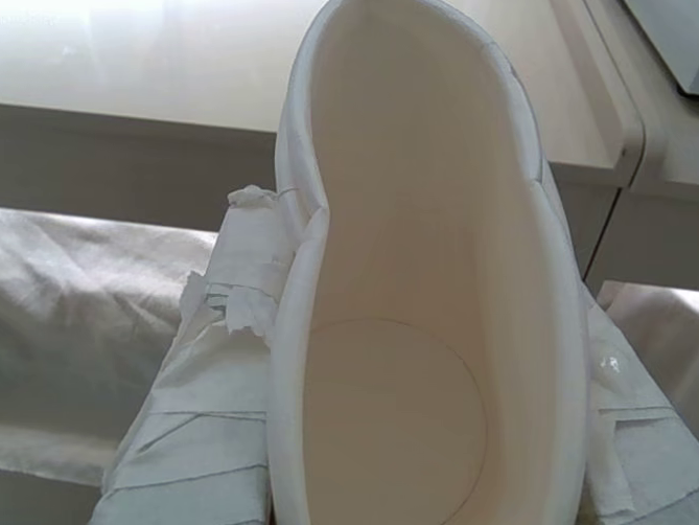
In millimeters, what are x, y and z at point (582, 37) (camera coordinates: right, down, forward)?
(199, -193, 585)

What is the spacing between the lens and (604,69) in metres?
0.53

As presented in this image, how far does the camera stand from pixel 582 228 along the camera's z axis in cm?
50.4

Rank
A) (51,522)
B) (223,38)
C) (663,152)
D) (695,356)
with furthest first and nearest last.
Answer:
(51,522), (695,356), (223,38), (663,152)

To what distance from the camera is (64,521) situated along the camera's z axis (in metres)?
0.90

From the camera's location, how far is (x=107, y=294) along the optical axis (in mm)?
786

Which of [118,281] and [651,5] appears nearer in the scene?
[651,5]

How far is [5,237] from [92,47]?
0.36 m

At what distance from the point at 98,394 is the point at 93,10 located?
0.45 m

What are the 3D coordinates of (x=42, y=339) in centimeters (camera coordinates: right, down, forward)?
(-37.0, 9.2, 80.3)

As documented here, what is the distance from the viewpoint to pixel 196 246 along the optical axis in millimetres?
798

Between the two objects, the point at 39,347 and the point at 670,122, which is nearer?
the point at 670,122

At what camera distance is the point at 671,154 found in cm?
49.3

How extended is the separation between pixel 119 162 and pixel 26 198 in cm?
9.4

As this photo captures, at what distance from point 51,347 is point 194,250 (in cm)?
21.1

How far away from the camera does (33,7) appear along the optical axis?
61.2cm

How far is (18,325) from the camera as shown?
0.80m

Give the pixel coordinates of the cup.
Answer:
(392, 434)
